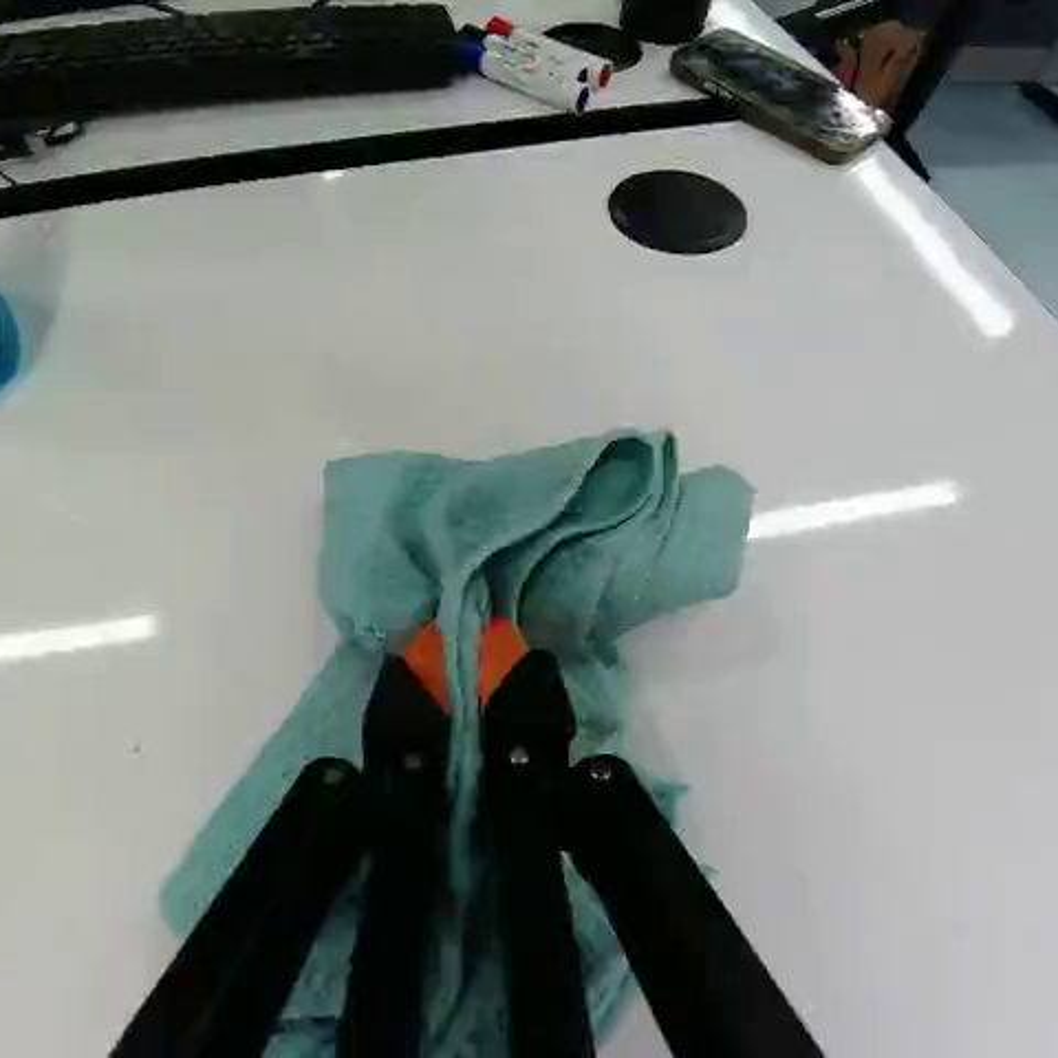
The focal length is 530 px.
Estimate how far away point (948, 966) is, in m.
0.17
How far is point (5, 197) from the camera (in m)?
0.36
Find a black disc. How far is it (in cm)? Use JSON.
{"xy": [677, 214], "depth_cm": 34.4}
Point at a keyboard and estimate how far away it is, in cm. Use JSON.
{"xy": [157, 67], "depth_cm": 37.8}
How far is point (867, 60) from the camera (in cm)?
150.9
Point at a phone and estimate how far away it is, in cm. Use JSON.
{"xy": [783, 93], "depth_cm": 38.7}
